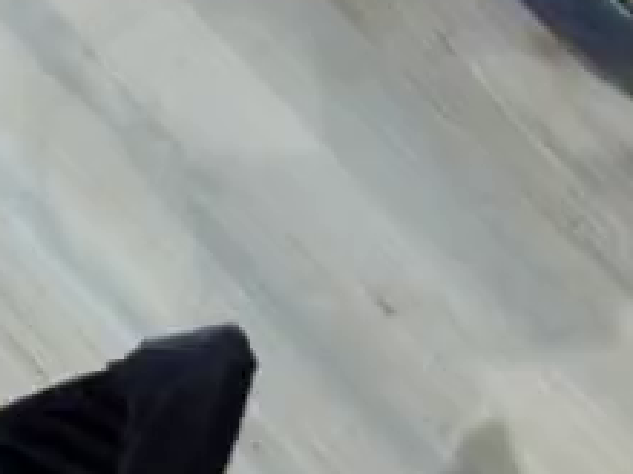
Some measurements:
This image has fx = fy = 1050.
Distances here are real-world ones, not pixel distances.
Between point (156, 294) and point (410, 392), the distance is 12.0 cm.
The distance separating point (424, 159) and point (611, 440) is roughly 14.1 cm.
Point (611, 440) has a depth from the camera of 40.6 cm.
The distance between the lens and point (424, 159) is 44.7 cm.
In camera coordinates, point (156, 294) has a depth of 47.1 cm.
